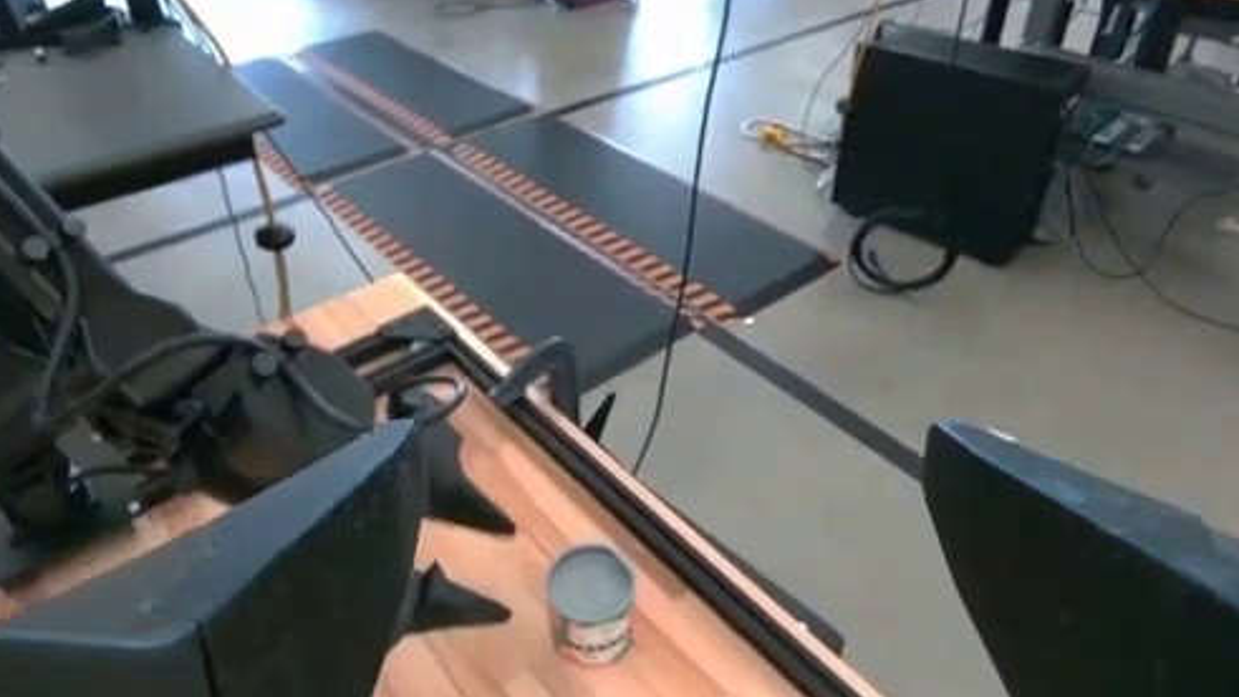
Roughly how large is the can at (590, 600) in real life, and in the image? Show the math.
Real size: about 8.1 cm
Edge pixels: (590, 544), (590, 662)
Apparent size = 662 - 544 = 118 px
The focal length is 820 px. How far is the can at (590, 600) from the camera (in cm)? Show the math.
Distance = focal length * real size / apparent size = 820 * 8.1 / 118 = 56.3 cm
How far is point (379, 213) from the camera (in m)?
2.784
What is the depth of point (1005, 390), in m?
2.082
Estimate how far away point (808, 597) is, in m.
1.584
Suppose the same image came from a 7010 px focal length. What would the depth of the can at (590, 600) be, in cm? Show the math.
Distance = focal length * real size / apparent size = 7010 * 8.1 / 118 = 481.2 cm
